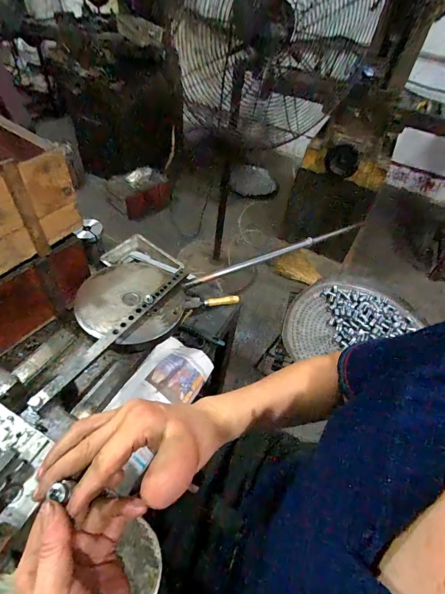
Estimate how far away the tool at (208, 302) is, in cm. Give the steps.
Edge pixels: (184, 304), (240, 298)
Real size across the view ≈ 13.2 cm
Apparent size = √((240 − 184)² + (304 − 298)²) = 56 px
Focal length ≈ 320 px
Distance = focal length × real size ÷ apparent size = 320 × 13.2 ÷ 56 = 75.4 cm
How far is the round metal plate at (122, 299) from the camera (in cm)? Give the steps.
Edge pixels: (73, 303), (183, 303)
Real size across the view ≈ 20.1 cm
Apparent size = 183 − 73 = 110 px
Distance = focal length × real size ÷ apparent size = 320 × 20.1 ÷ 110 = 58.5 cm
